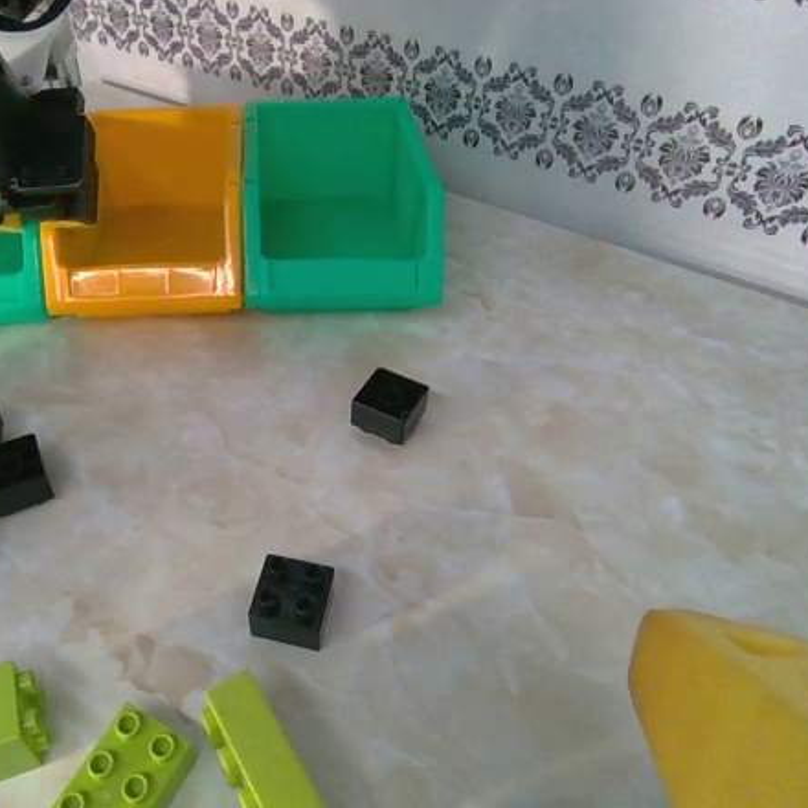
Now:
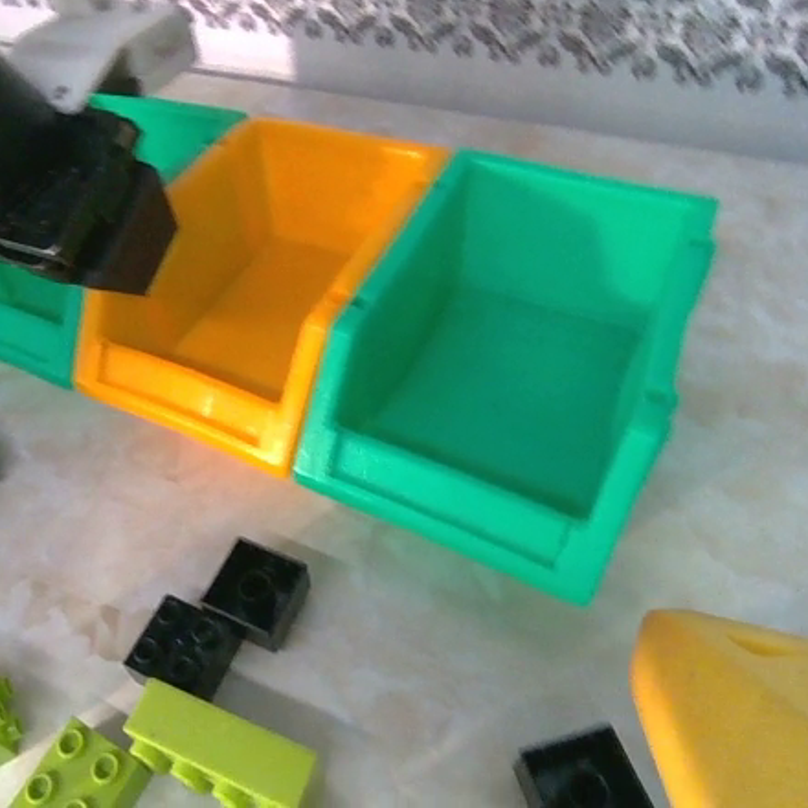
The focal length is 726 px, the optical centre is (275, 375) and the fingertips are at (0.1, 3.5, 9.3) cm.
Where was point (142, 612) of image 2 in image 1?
[176, 648]
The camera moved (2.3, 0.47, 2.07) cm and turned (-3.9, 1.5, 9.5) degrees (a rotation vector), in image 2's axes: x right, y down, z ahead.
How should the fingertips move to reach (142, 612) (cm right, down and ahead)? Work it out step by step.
In image 1: (176, 648)
Lens distortion: small
Without the rotation = (176, 648) rotated by (3.9, -1.5, -9.5) degrees = (201, 608)
Shift in x = 201 − 142 = 59 px
Pixels from centre = 201 − 275 = -74 px
Depth = (focal length × move right − pixels from centre × move ahead) / shift = (726 × 2.3 − (-74) × 2.07) / 59 = (1669.8 − (-153.18)) / 59 = 1822.98 / 59 = 30.9 cm
Right of the camera = (x − centre x) × depth / focal length = (142 − 275) × 30.9 / 726 = -5.7 cm
Down from the camera = (y − centre y) × depth / focal length = (612 − 375) × 30.9 / 726 = 10.1 cm
From the fingertips = (right, down, depth) − fingertips = (-5.7, 10.1, 30.9) − (0.1, 3.5, 9.3) = (-5.8, 6.6, 21.6) cm
If I closed now, would that point be between the fingertips? no
